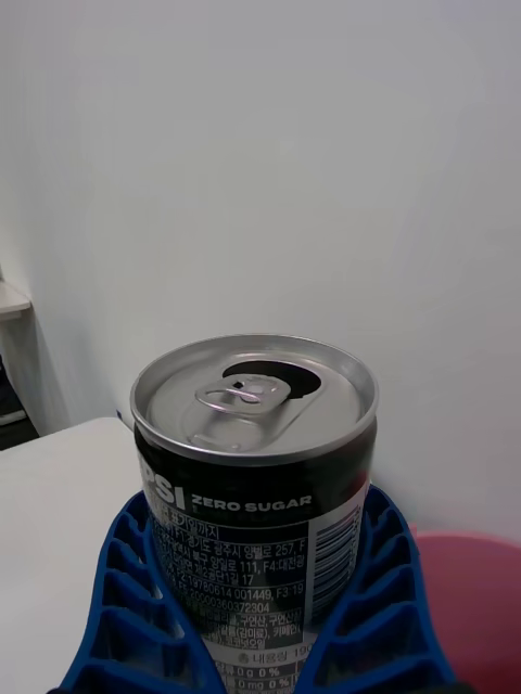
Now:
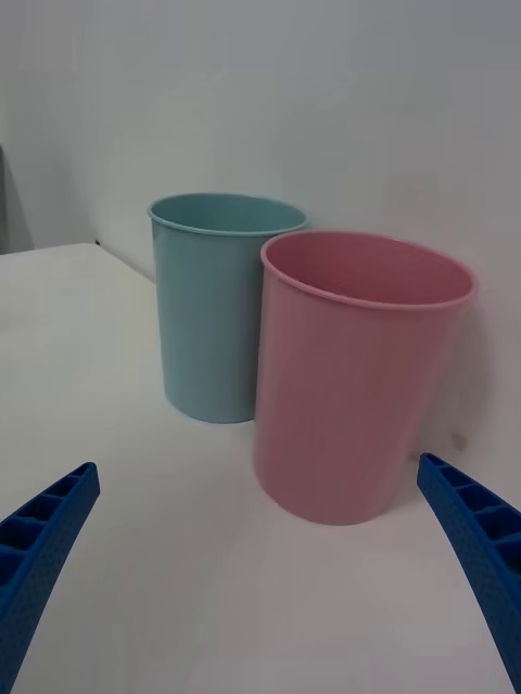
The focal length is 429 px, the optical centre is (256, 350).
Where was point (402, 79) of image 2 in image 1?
[493, 312]
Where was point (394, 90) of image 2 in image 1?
[482, 324]
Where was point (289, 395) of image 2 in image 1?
out of view
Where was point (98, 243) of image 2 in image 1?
[119, 415]
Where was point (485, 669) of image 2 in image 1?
out of view
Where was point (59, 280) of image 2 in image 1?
[70, 482]
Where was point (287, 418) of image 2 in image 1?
out of view
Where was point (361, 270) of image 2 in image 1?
[469, 584]
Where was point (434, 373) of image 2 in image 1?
out of view
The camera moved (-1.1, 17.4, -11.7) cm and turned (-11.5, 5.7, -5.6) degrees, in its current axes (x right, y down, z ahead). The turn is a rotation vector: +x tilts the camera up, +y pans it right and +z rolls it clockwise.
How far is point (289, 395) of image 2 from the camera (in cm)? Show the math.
In image 1: out of view, so can't triangulate
Depth by eye ≈ 33.6 cm
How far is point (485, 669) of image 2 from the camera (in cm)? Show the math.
In image 1: out of view, so can't triangulate
Depth by eye ≈ 29.2 cm
